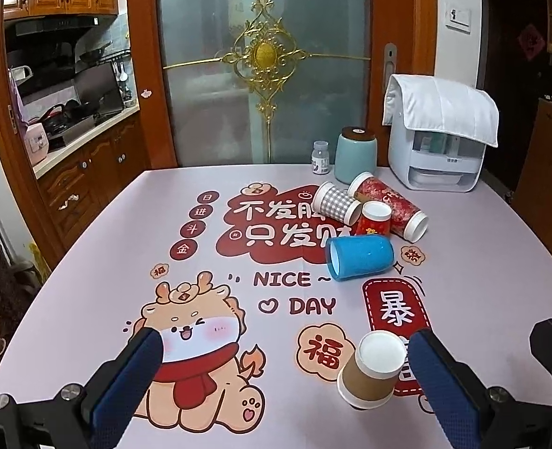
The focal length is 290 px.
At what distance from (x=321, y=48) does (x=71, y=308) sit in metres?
0.88

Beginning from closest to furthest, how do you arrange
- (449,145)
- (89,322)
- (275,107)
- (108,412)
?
(108,412) < (89,322) < (449,145) < (275,107)

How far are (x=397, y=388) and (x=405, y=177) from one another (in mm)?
564

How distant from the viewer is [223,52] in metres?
0.74

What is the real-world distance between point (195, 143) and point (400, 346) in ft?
2.78

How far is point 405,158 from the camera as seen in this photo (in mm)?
694

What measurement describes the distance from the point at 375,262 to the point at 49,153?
1784 mm

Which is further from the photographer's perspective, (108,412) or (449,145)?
(449,145)

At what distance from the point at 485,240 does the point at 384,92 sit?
498 mm

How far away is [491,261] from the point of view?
487mm

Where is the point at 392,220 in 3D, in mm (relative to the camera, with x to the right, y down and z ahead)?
(229, -12, 543)

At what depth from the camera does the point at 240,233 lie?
0.59m

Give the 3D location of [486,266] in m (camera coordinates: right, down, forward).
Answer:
(0.428, 0.077, 0.476)

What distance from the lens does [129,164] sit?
2.01 m

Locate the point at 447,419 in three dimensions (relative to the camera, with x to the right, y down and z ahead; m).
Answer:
(0.056, 0.062, 0.066)

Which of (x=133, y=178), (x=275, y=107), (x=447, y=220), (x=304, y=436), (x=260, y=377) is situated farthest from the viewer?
(x=133, y=178)

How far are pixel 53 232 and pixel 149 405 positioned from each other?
1340 mm

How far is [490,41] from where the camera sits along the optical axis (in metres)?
2.12

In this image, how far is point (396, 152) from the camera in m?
0.74

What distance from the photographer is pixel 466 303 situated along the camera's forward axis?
0.41 m

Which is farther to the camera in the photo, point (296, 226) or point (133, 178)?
point (133, 178)

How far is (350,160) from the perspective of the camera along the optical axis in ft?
2.33

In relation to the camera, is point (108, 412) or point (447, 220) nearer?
point (108, 412)
